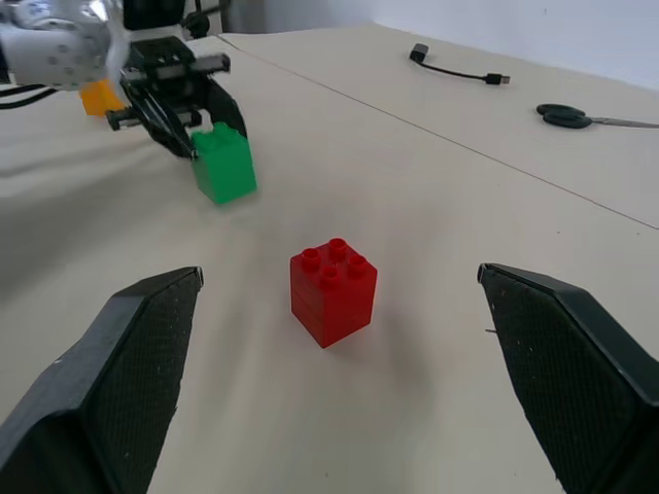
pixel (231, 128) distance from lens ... 318 millimetres
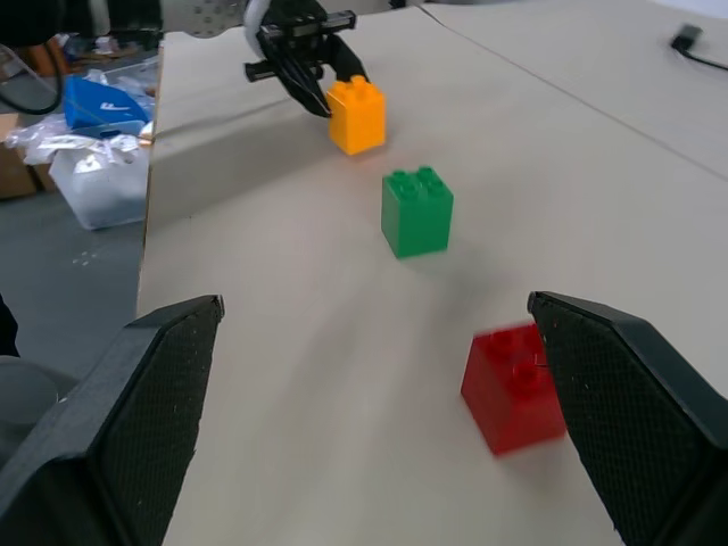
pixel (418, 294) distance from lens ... 243 millimetres
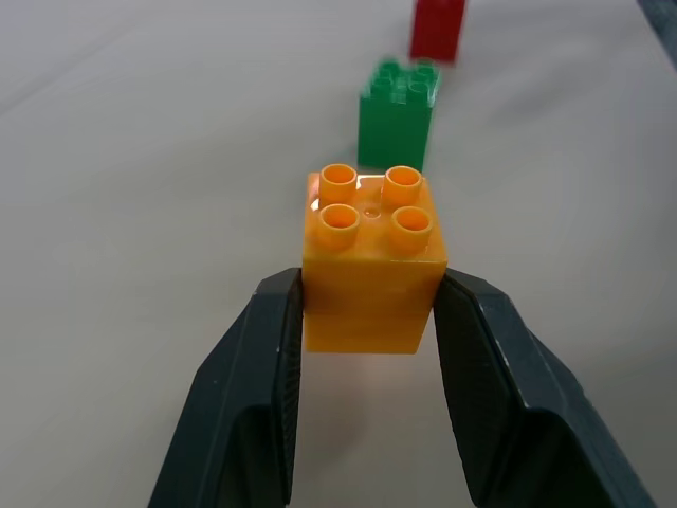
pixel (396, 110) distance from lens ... 175 millimetres
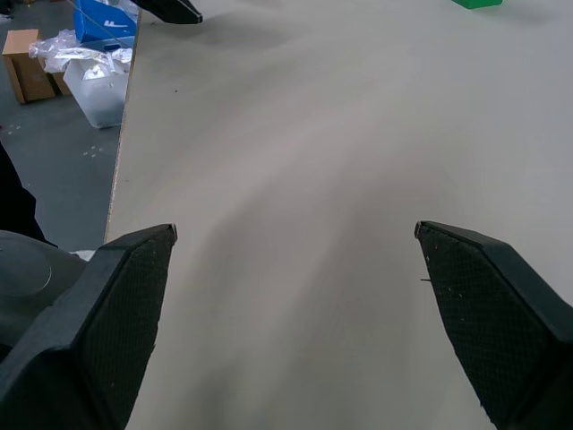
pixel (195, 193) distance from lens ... 159 millimetres
